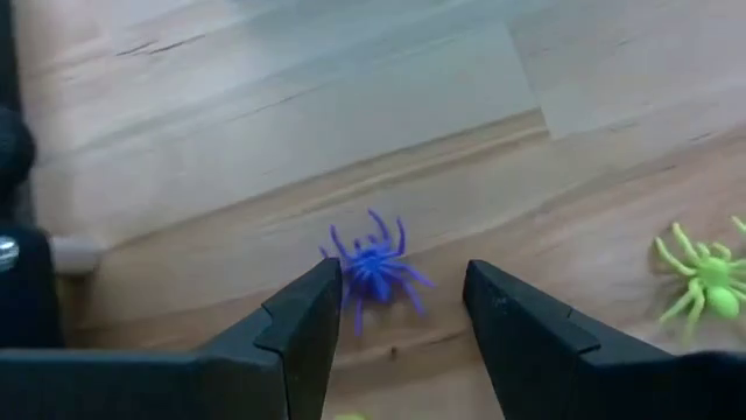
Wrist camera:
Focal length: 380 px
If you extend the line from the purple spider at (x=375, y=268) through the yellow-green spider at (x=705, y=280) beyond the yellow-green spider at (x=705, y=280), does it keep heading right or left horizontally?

right

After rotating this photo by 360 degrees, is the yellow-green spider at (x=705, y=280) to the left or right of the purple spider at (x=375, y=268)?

right

